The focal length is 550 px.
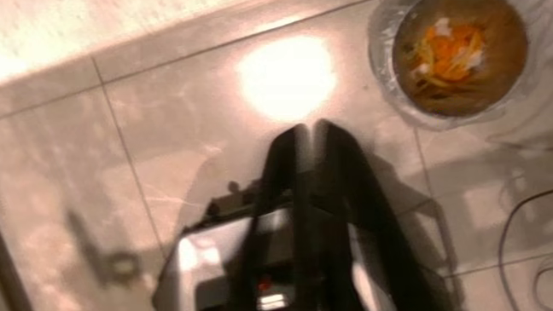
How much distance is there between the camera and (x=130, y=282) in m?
1.288

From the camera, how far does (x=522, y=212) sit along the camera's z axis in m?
1.124

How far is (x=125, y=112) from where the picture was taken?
1204mm

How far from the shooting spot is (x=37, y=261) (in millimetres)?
1313

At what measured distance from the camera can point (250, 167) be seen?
3.895 feet

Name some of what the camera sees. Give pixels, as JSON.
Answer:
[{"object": "carrot scraps", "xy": [451, 52]}]

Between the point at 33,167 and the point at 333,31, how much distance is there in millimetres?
748

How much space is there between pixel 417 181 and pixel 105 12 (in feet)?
3.057

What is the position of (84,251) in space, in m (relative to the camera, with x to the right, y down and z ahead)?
(-0.454, 0.228, 1.288)

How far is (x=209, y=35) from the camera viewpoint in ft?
3.755

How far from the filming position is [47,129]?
1.239 meters

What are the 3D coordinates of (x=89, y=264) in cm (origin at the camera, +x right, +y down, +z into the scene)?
(-44.6, 25.9, 129.4)

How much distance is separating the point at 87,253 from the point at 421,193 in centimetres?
77.6

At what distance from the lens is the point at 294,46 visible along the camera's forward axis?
112.3 centimetres

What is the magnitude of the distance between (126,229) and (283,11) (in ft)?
1.982

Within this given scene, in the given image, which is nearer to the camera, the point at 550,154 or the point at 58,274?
the point at 550,154
